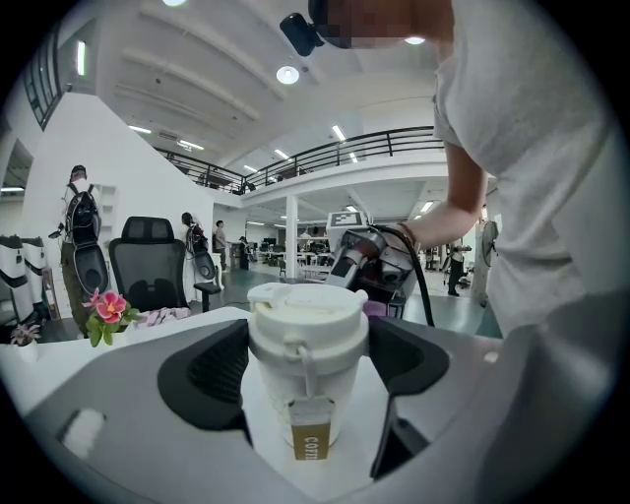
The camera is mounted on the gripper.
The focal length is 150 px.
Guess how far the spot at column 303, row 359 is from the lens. around 0.06m
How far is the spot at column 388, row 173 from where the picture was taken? around 2.87m
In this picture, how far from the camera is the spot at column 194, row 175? around 3.77m
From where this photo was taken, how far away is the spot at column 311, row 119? around 4.13m
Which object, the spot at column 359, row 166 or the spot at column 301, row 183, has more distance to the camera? the spot at column 301, row 183
